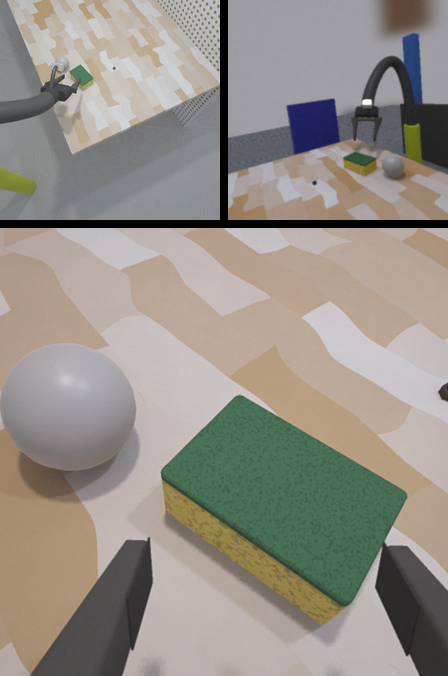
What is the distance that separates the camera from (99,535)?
0.214 m

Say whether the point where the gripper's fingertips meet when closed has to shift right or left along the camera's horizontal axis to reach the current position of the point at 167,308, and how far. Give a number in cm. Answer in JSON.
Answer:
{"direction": "left", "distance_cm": 5.8}

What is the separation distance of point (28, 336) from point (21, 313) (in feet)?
0.093

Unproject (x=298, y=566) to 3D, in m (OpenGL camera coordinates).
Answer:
(0.031, -0.048, -0.168)

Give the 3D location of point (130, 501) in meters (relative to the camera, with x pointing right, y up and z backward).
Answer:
(-0.052, -0.027, -0.226)

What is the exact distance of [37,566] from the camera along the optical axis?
0.666 feet

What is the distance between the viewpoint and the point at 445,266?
388 millimetres

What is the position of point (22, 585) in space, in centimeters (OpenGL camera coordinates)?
(-9.7, -6.4, -19.8)

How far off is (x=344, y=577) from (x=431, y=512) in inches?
3.88

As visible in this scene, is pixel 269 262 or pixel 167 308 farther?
pixel 269 262

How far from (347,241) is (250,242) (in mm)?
100

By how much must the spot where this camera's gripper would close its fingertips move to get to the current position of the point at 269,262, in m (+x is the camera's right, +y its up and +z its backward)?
(0.030, 0.208, -0.249)

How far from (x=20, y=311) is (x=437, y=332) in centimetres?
33.0

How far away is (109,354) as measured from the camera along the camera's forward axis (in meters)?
0.291

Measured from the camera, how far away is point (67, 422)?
188 mm

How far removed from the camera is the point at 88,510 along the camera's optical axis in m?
0.222

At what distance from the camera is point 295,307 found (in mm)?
336

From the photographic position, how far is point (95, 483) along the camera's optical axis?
9.10 inches

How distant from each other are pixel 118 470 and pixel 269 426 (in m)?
0.093

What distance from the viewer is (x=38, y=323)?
30.5cm

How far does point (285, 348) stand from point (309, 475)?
0.143m
